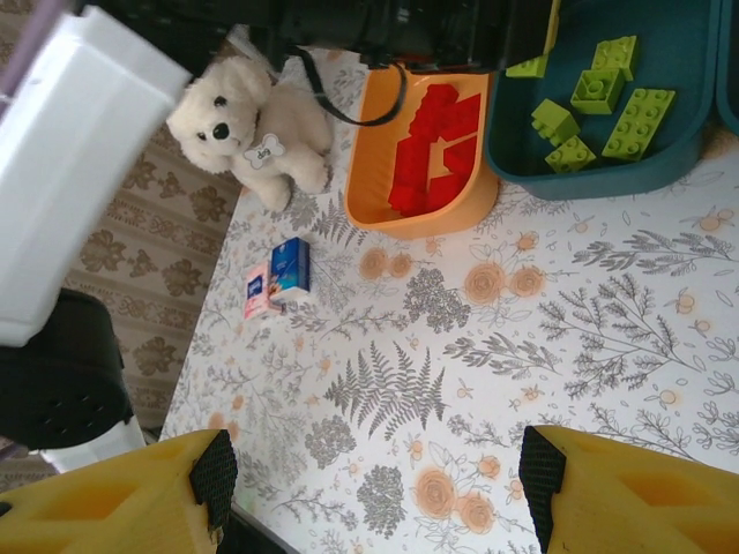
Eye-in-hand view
In this picture, how far from the camera is the orange container at pixel x=375, y=209 (inches)? -> ~20.1 inches
how far behind point x=42, y=261, depth-wise, is point x=73, y=317 (inches)? -> ~2.4 inches
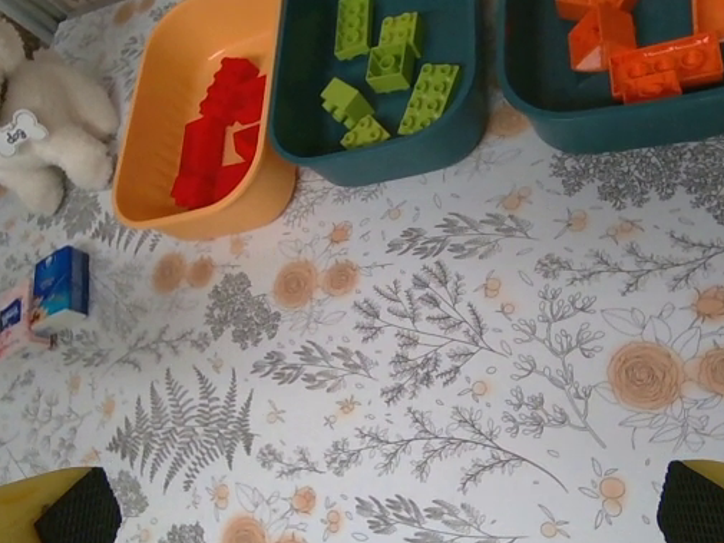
In this picture, how far from the camera is the orange tub at pixel x=192, y=63 (inches)? -> ~22.6 inches
